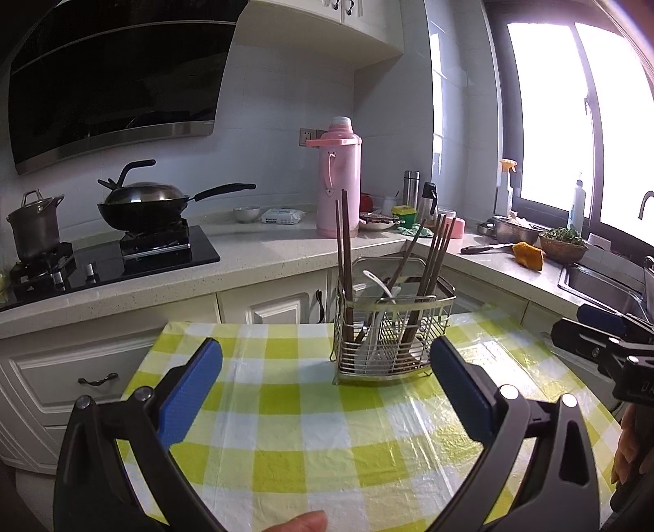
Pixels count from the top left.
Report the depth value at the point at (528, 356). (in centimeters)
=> 36.7
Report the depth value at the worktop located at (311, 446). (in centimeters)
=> 24.4
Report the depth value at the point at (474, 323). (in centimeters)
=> 49.3
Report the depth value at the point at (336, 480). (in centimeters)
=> 20.1
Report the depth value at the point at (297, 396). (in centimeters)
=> 32.0
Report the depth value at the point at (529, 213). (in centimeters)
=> 91.5
